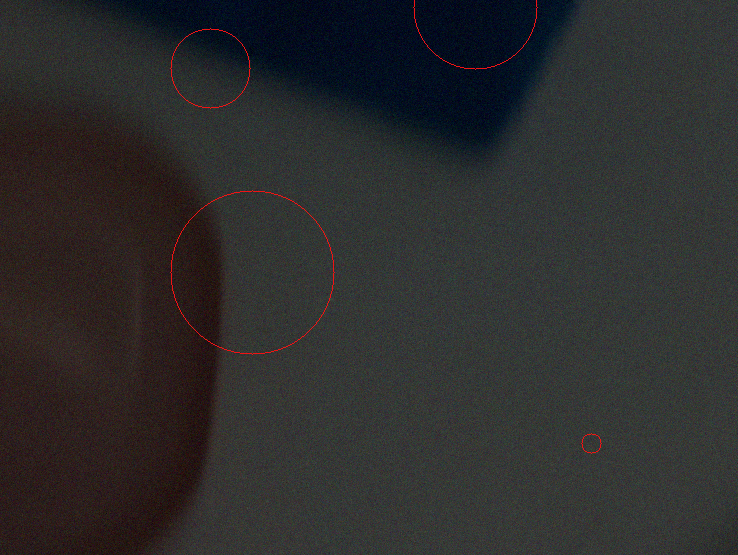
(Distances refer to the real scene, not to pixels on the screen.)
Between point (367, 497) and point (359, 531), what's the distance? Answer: ~0.9 cm
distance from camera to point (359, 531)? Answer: 46.7 cm, roughly.
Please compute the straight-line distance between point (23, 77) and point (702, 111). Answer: Straight line: 19.9 cm.
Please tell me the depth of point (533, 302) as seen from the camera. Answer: The depth is 48.8 cm.
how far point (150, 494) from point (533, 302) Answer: Close to 12.1 cm.
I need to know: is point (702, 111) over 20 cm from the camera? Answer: Yes.
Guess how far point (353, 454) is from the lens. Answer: Around 47.1 cm.
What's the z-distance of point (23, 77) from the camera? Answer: 47.3 cm, roughly.
